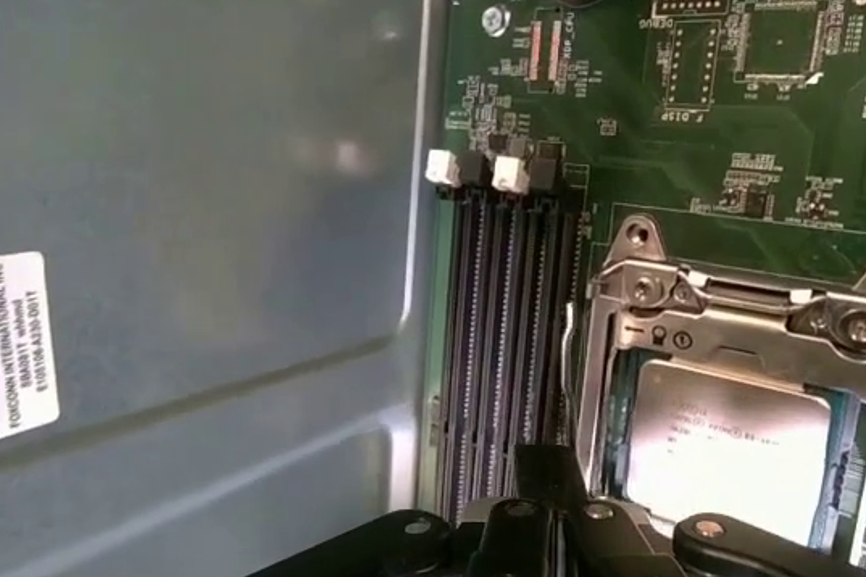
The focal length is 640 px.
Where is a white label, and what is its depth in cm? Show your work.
Pixel: (16, 356)
Endpoints: (19, 253), (19, 432)
Apparent span = 432 - 253 = 179 px
True span ≈ 3.0 cm
Distance = focal length * true span / apparent span = 640 * 3.0 / 179 = 10.7 cm
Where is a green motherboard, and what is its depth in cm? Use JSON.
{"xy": [758, 95], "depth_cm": 14.0}
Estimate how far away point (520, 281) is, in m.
0.173
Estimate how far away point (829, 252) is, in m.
0.136
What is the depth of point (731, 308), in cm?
14.2
